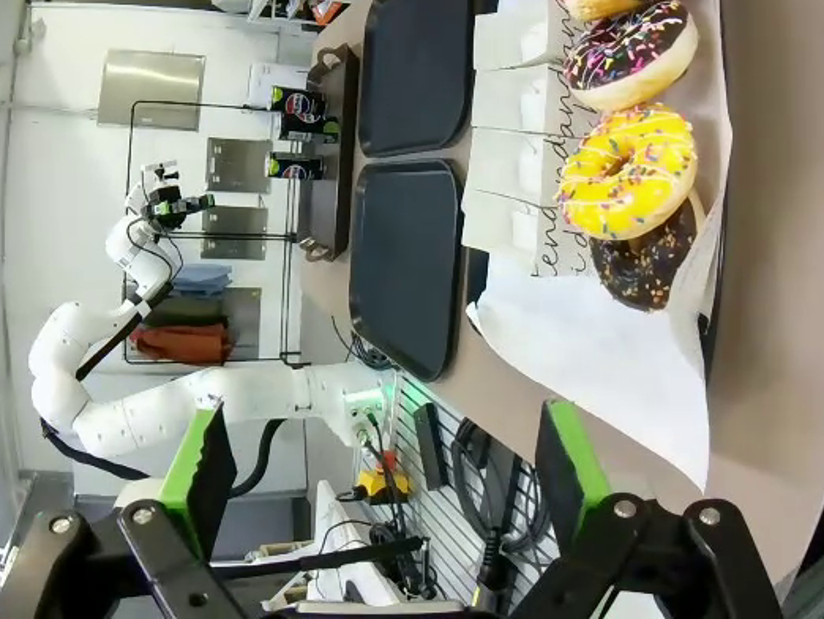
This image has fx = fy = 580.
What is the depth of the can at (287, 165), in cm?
107.0
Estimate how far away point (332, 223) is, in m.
0.989
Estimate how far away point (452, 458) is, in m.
0.859
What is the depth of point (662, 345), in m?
0.320
